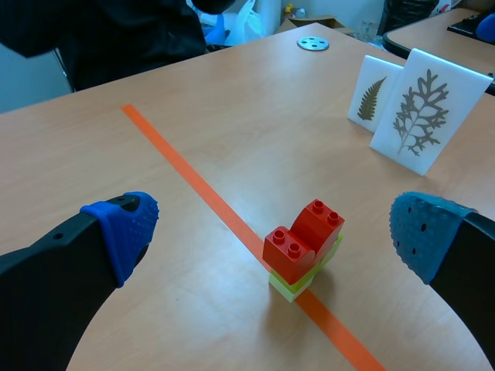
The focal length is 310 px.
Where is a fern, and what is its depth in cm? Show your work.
Location: (368, 102)
Edge pixels: (364, 119), (375, 82)
Size in pixels = √((375 - 364)² + (119 - 82)²) = 39 px
Physical size ≈ 5.8 cm
Distance from the camera = focal length · physical size / size in pixels = 310 · 5.8 / 39 = 46.1 cm
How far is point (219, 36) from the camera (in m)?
1.654
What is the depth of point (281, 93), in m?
0.536
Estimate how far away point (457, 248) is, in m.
0.082
